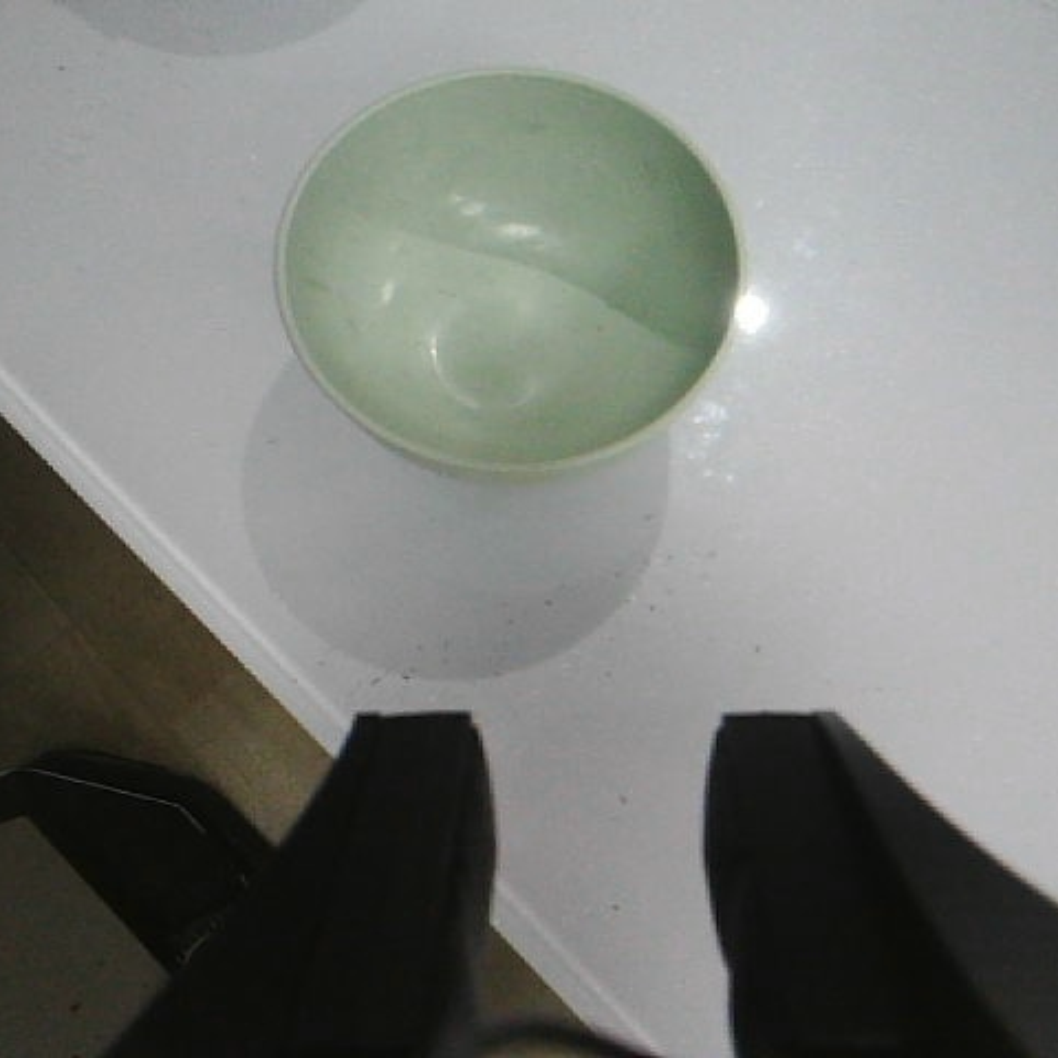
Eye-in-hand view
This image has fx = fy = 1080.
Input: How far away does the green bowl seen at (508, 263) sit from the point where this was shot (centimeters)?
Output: around 36 cm
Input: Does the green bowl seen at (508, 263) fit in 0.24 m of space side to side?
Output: yes
